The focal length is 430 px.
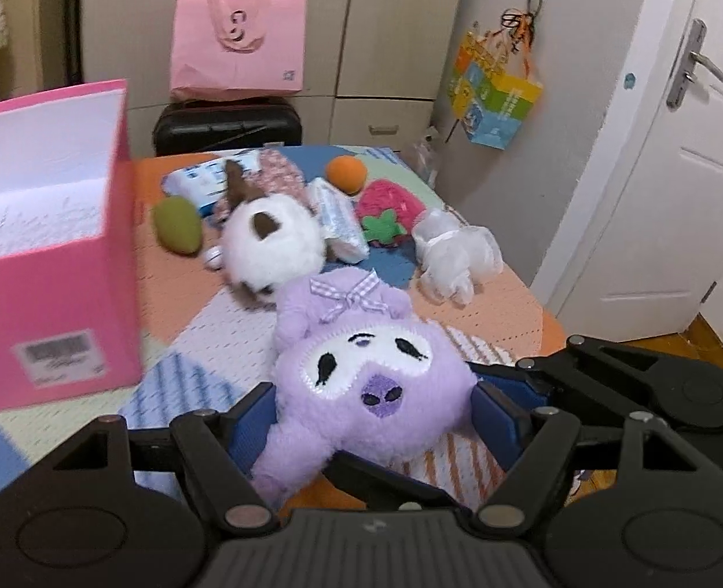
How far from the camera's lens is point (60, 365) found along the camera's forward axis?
7.54 inches

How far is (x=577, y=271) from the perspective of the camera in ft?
3.244

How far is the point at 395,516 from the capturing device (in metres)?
0.061

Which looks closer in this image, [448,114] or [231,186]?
[231,186]

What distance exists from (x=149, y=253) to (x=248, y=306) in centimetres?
10.5

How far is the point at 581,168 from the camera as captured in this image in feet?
2.575

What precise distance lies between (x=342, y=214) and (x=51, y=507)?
1.041 ft

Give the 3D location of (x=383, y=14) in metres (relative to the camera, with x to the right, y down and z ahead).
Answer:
(0.057, -0.772, 1.013)

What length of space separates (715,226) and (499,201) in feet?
2.471

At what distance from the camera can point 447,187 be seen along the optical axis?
1.307 meters

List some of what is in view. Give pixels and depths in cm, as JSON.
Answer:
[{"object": "pink box", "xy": [20, 257], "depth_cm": 14.4}, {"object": "bed", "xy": [182, 303], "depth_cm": 29.1}]

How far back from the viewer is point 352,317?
0.560 feet

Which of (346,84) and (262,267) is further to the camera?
(346,84)

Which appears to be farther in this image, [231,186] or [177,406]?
[231,186]

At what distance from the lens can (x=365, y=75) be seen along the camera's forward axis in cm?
113.2

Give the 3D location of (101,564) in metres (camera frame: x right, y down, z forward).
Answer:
(-0.037, 0.039, 0.044)

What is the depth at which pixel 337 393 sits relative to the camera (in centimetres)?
13.5

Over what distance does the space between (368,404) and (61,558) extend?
10.4 centimetres
